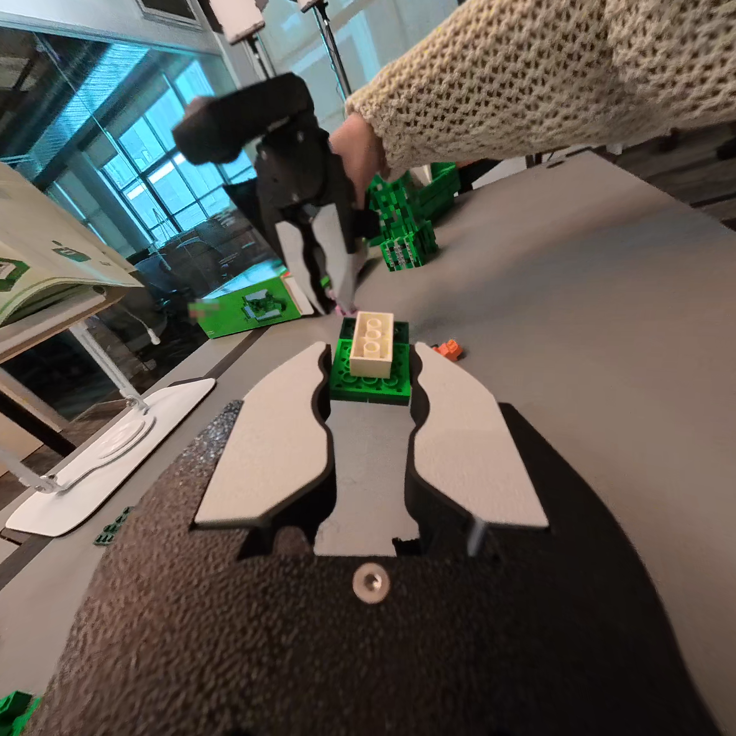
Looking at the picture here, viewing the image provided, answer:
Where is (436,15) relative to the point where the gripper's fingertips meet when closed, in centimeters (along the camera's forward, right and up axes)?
(284.5, 65.9, 340.6)

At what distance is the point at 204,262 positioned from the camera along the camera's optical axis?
3.44 m

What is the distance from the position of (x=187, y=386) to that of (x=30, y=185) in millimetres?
317

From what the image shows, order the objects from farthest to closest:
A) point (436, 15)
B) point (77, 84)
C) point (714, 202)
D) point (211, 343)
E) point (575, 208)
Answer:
point (77, 84), point (436, 15), point (714, 202), point (211, 343), point (575, 208)

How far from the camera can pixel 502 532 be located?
61 mm

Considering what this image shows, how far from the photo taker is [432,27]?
3.04 meters

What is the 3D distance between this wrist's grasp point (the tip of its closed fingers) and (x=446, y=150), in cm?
23.4

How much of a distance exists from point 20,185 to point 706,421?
69.0cm

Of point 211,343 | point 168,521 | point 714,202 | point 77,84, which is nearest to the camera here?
point 168,521

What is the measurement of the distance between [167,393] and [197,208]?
5.55 meters

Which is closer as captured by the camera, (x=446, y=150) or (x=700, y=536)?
(x=700, y=536)

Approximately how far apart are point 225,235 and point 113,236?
2.75 m

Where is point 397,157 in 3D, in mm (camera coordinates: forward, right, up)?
(280, 27, 191)

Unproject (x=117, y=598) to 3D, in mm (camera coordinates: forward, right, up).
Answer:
(51, -41, -38)

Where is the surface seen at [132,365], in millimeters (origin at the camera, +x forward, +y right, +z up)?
(3086, -2358, 29)

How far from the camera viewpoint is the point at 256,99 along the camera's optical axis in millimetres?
200

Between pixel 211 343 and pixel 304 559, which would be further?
pixel 211 343

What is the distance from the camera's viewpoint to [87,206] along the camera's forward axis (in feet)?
15.62

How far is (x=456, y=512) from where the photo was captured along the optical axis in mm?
65

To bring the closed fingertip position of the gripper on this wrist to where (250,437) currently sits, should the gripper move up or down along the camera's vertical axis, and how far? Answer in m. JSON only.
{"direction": "down", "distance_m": 0.027}

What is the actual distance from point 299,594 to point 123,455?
42.1 cm

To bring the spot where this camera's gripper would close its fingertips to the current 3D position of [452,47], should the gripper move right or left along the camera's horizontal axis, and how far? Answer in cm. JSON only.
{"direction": "right", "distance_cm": 6.2}

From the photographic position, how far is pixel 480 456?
7.6cm

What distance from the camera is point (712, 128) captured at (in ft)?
7.52

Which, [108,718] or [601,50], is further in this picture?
[601,50]

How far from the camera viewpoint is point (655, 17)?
0.19 m

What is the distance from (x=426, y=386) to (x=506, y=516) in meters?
0.04
